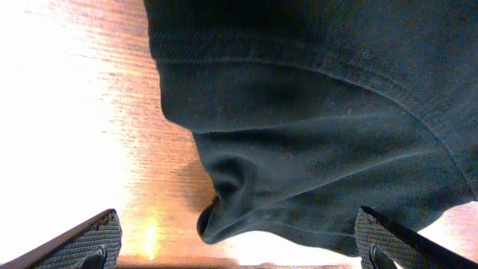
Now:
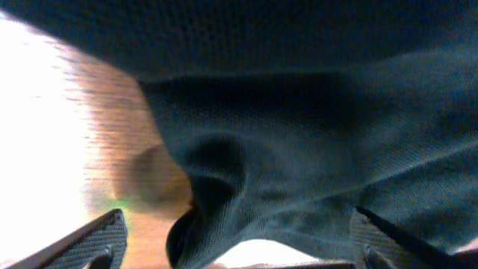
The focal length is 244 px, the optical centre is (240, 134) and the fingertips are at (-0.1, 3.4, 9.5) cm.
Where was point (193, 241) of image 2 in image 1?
[214, 217]
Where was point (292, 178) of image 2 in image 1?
[274, 182]
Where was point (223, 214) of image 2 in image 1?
[231, 199]
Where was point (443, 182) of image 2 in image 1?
[375, 188]
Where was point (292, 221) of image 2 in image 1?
[280, 215]
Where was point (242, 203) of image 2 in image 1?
[243, 197]
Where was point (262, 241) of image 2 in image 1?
[262, 234]
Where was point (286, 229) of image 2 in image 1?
[277, 221]
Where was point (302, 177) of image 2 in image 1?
[280, 181]
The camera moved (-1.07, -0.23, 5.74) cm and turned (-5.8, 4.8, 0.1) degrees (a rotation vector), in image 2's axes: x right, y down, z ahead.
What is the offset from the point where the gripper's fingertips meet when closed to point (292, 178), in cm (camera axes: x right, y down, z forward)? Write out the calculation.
Same point in image 1: (274, 182)
Lens distortion: small
Without the rotation = (274, 182) rotated by (5.8, -4.8, -0.1) degrees = (253, 156)
Disparity in x = 253 - 292 = -39 px
Pixels from centre = 253 - 240 = 13 px
Depth = (focal length · move right - pixels from centre · move ahead) / disparity = (244 · (-1.07) - 13 · 5.74) / (-39) = (-261.08 - 74.62) / (-39) = -335.7 / (-39) = 8.6 cm
Right of the camera = (x - centre x) · depth / focal length = (292 - 240) · 8.6 / 244 = 1.8 cm
Down from the camera = (y - centre y) · depth / focal length = (178 - 134) · 8.6 / 244 = 1.6 cm
Offset = (right, down, depth) - fingertips = (1.8, 1.6, 8.6) - (-0.1, 3.4, 9.5) = (1.9, -1.8, -0.9) cm
Would closing now pinch that exact spot? no
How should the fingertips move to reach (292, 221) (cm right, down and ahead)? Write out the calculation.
Same point in image 1: (280, 215)
Lens distortion: small
Without the rotation = (280, 215) rotated by (5.8, -4.8, -0.1) degrees = (259, 188)
Disparity in x = 259 - 292 = -33 px
Pixels from centre = 259 - 240 = 19 px
Depth = (focal length · move right - pixels from centre · move ahead) / disparity = (244 · (-1.07) - 19 · 5.74) / (-33) = (-261.08 - 109.06) / (-33) = -370.14 / (-33) = 11.2 cm
Right of the camera = (x - centre x) · depth / focal length = (292 - 240) · 11.2 / 244 = 2.4 cm
Down from the camera = (y - centre y) · depth / focal length = (221 - 134) · 11.2 / 244 = 4.0 cm
Offset = (right, down, depth) - fingertips = (2.4, 4.0, 11.2) - (-0.1, 3.4, 9.5) = (2.5, 0.6, 1.7) cm
Would closing now pinch that exact spot? maybe
